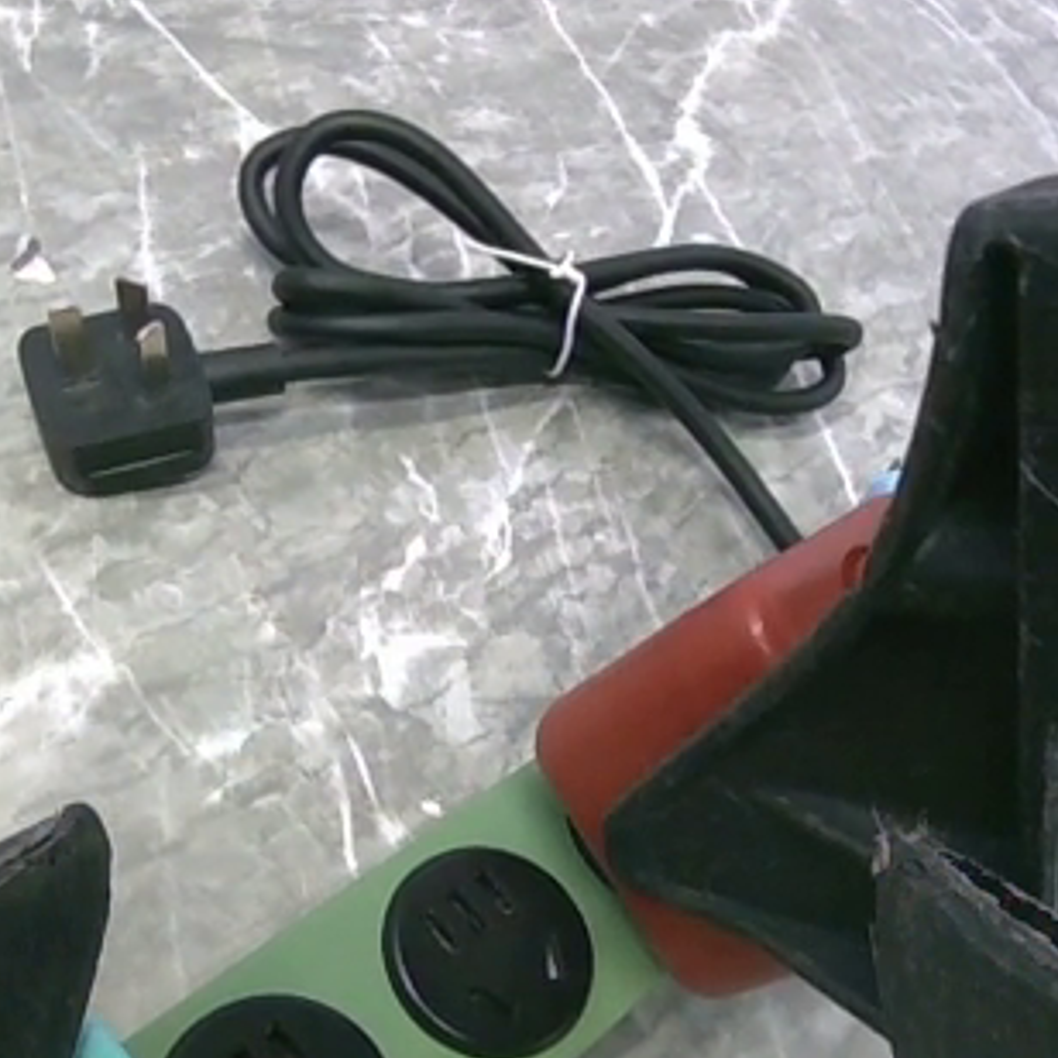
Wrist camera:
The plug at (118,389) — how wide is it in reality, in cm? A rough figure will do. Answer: 4 cm or so.
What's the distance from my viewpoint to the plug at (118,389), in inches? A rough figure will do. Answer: Its depth is about 11 in.
